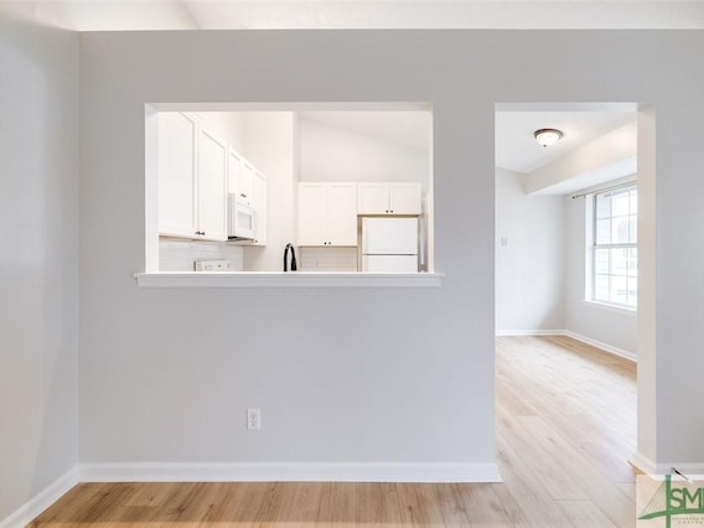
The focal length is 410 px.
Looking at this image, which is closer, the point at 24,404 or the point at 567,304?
the point at 24,404

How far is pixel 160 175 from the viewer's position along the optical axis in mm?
2439

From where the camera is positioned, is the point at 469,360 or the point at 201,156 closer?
the point at 469,360

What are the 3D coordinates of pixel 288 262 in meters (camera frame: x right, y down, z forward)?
(-0.80, -0.02, 5.23)

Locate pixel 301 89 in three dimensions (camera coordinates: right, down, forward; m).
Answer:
(-0.27, -0.94, 2.23)

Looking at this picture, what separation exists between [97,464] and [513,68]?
3.08 meters

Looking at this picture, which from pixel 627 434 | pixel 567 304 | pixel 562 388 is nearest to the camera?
pixel 627 434

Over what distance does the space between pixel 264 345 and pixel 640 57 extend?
8.30 feet

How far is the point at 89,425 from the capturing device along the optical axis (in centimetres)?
226

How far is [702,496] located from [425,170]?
4.65 meters

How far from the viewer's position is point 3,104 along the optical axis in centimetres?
180

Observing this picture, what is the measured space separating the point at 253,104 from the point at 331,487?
6.87ft

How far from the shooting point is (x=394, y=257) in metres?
5.35

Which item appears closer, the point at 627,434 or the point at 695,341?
the point at 695,341

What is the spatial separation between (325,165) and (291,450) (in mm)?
4379

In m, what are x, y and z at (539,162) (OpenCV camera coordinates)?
(2.57, -1.38, 5.55)

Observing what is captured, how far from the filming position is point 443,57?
7.17 ft

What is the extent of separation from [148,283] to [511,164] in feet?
16.9

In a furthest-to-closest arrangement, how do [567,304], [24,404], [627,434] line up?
1. [567,304]
2. [627,434]
3. [24,404]

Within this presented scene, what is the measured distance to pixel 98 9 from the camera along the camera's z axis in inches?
92.2

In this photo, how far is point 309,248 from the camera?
571 cm

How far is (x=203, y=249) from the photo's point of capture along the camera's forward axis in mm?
3753

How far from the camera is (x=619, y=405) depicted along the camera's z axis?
3214 millimetres
